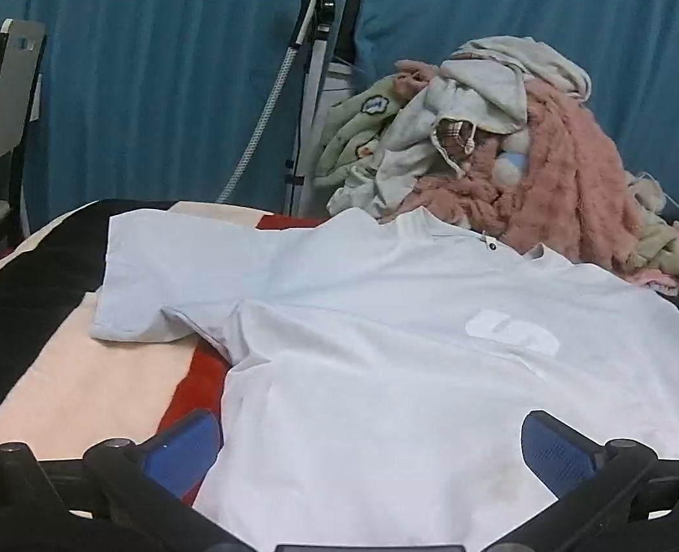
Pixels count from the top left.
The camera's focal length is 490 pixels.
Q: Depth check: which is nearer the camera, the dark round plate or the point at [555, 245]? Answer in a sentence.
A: I don't see any dark round plate in this image.
Q: The point at [67, 149] and the point at [316, 460]: which of them is farther from the lens? Answer in a sentence.
A: Of the pair the point at [67, 149] and the point at [316, 460], the one farther out is the point at [67, 149].
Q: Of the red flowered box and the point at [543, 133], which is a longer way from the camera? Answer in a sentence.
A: I can't see the red flowered box here.
Q: Give the pixel coordinates of the outstretched sleeve.
A: [141, 288]
Q: Depth-wise, which is further back, the point at [348, 85] or the point at [567, 161]? Answer in a sentence.
A: For the point at [348, 85] versus the point at [567, 161], the deeper object is the point at [348, 85].
